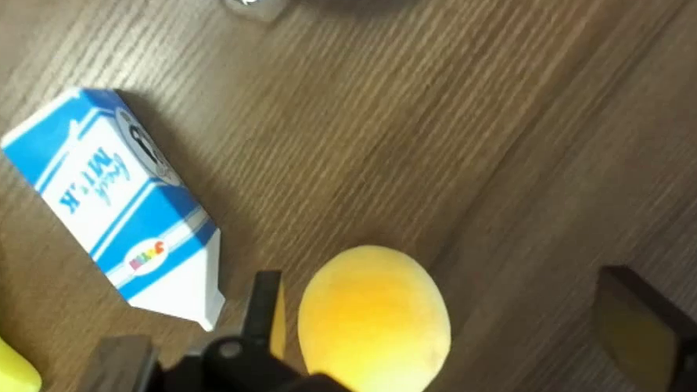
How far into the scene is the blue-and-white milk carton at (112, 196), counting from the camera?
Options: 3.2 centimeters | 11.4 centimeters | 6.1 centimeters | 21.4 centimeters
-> 21.4 centimeters
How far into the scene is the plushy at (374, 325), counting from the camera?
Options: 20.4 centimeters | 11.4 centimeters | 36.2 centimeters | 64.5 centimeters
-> 20.4 centimeters
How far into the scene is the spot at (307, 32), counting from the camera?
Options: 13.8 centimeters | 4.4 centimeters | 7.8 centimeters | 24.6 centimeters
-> 24.6 centimeters
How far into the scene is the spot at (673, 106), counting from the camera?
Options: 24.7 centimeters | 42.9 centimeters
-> 24.7 centimeters
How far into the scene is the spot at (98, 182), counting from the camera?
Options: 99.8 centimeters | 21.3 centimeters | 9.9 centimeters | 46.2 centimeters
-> 21.3 centimeters
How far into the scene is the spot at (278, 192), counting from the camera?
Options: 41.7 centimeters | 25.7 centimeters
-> 25.7 centimeters
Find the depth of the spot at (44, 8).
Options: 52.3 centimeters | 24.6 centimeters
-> 24.6 centimeters
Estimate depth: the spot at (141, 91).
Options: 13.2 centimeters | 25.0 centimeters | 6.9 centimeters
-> 25.0 centimeters
